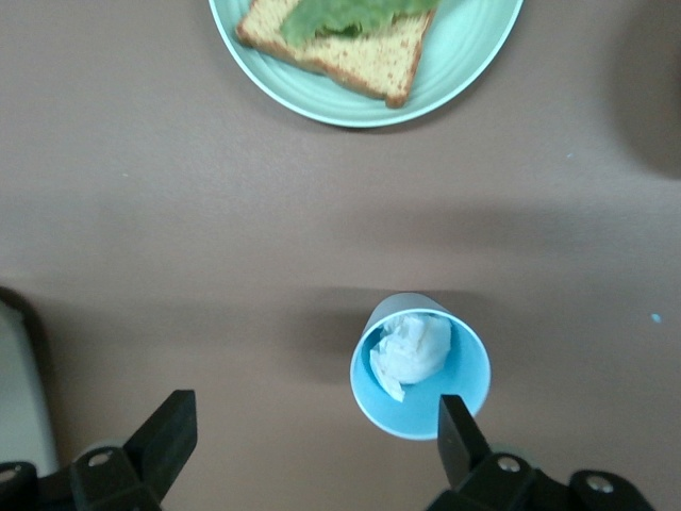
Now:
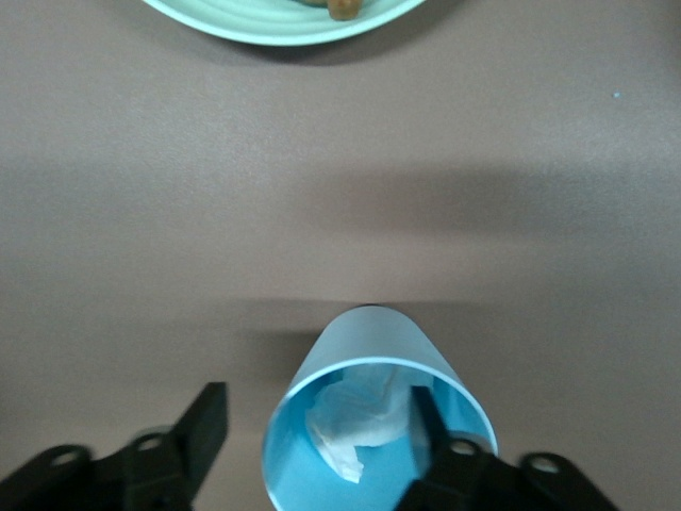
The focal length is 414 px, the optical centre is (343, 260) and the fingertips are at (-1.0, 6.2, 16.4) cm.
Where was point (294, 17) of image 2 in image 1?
[362, 106]
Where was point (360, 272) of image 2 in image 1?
[399, 269]
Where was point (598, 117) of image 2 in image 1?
[558, 169]
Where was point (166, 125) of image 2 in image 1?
[274, 170]
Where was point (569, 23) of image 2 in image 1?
[538, 110]
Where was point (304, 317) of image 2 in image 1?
[360, 300]
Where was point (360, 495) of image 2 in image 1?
[404, 408]
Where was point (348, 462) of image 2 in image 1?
[395, 389]
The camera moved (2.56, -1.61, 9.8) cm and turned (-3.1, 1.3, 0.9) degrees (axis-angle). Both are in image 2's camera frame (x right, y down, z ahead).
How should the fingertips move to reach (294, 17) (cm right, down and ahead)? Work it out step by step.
Same point in image 1: (362, 106)
Lens distortion: small
Corrected for the turn = (362, 106) rotated by (3.1, -1.3, -0.9) degrees = (350, 80)
Shift in y = 80 - 17 = 63 px
Pixels from centre = 80 - 260 = -180 px
Depth = (focal length * move down - pixels from centre * move ahead) / shift = (414 * (-1.61) - (-180) * 9.8) / 63 = (-666.54 - (-1764)) / 63 = 1097.46 / 63 = 17.4 cm
Right of the camera = (x - centre x) * depth / focal length = (294 - 343) * 17.4 / 414 = -2.1 cm
Down from the camera = (y - centre y) * depth / focal length = (17 - 260) * 17.4 / 414 = -10.2 cm
From the fingertips = (right, down, depth) - fingertips = (-2.1, -10.2, 17.4) - (-1.0, 6.2, 16.4) = (-1.1, -16.4, 1.0) cm
Between the fingers? no
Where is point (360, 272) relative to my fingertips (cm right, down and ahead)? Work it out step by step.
Same point in image 1: (399, 269)
Lens distortion: small
Corrected for the turn = (399, 269) rotated by (3.1, -1.3, -0.9) degrees = (389, 246)
Shift in x = 389 - 360 = 29 px
Pixels from centre = 389 - 343 = 46 px
Depth = (focal length * move right - pixels from centre * move ahead) / shift = (414 * 2.56 - 46 * 9.8) / 29 = (1059.84 - 450.8) / 29 = 609.04 / 29 = 21.0 cm
Right of the camera = (x - centre x) * depth / focal length = (360 - 343) * 21.0 / 414 = 0.9 cm
Down from the camera = (y - centre y) * depth / focal length = (272 - 260) * 21.0 / 414 = 0.6 cm
From the fingertips = (right, down, depth) - fingertips = (0.9, 0.6, 21.0) - (-1.0, 6.2, 16.4) = (1.9, -5.6, 4.6) cm
Between the fingers? no
